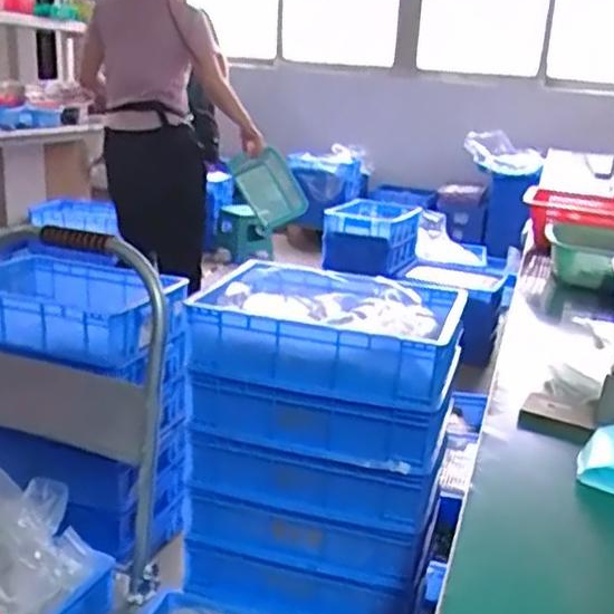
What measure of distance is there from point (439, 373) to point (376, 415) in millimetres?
109

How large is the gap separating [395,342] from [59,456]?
72.8 cm

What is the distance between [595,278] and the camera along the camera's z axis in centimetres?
127.1

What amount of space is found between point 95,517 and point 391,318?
72.3 cm

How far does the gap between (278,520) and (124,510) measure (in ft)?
1.303

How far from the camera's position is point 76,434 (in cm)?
133.4

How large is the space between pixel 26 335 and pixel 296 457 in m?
0.588

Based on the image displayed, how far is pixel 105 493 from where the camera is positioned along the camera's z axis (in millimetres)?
1440

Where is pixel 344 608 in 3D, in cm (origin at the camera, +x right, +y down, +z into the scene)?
(6.0, 48.9, 121.2)

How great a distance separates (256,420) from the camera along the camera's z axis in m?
1.162

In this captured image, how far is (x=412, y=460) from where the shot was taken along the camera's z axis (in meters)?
1.107

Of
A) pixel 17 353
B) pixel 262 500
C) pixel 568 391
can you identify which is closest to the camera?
pixel 568 391

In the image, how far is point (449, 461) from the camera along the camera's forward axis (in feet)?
6.298

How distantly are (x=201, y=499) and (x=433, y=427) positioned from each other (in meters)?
0.415

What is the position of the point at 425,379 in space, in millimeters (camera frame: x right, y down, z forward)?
(169, 102, 1071)

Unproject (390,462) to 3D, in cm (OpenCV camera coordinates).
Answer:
(12.3, 23.0, 111.3)

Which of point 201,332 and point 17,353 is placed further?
point 17,353

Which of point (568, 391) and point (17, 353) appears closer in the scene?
point (568, 391)

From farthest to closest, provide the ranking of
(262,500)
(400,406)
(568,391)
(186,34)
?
(186,34) > (262,500) > (400,406) > (568,391)

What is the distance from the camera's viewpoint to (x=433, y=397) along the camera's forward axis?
42.95 inches

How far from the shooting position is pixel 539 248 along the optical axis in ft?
4.813

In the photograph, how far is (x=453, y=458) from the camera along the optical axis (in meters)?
1.944

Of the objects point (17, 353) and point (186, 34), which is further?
point (186, 34)
